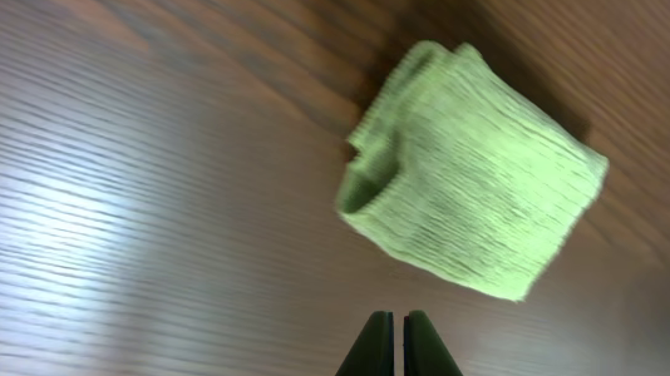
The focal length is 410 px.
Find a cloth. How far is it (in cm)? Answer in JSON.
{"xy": [471, 184], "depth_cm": 22.0}
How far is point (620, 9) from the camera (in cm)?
26.5
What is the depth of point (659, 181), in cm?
34.1
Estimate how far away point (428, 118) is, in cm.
19.5
